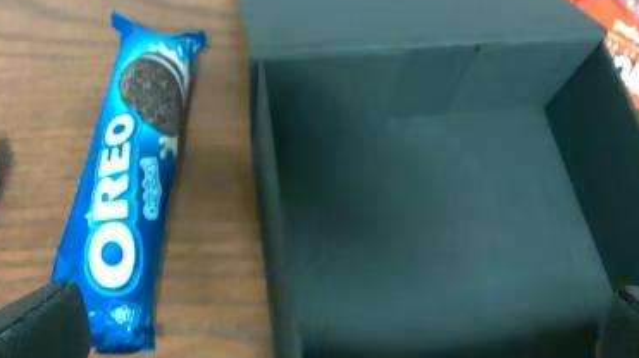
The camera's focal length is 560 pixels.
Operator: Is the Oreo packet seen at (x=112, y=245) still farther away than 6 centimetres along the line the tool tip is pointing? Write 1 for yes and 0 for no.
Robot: 1
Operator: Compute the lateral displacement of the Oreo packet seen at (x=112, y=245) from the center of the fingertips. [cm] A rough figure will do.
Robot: left 11
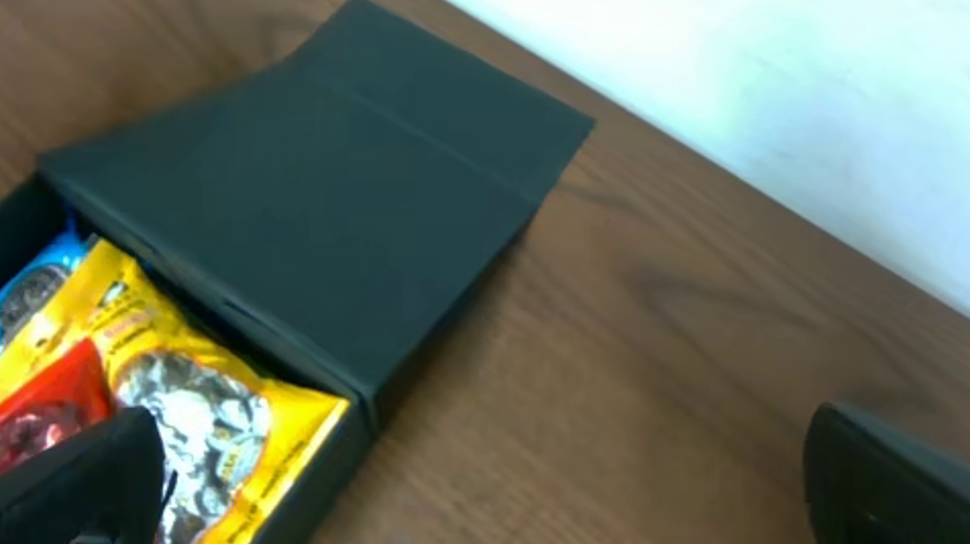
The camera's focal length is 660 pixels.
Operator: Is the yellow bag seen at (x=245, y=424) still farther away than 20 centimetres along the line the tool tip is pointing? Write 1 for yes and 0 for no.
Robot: 0
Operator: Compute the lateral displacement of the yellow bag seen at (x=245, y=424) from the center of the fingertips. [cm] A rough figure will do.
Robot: left 10
